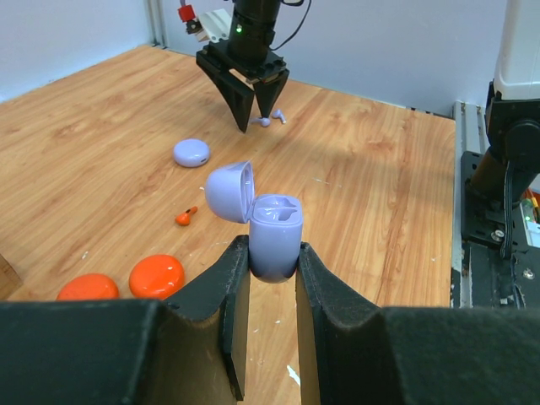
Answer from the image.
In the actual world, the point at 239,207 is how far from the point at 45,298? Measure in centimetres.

27.1 centimetres

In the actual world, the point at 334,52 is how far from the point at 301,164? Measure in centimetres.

37.0 centimetres

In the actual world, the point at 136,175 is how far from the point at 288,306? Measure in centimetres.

26.2 centimetres

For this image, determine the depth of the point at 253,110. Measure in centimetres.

57.6 centimetres

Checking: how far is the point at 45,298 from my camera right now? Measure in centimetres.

29.3 centimetres

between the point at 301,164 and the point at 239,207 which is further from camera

The point at 301,164

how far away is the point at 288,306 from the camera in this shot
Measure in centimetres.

30.7 centimetres

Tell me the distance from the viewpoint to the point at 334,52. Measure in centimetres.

70.8 centimetres

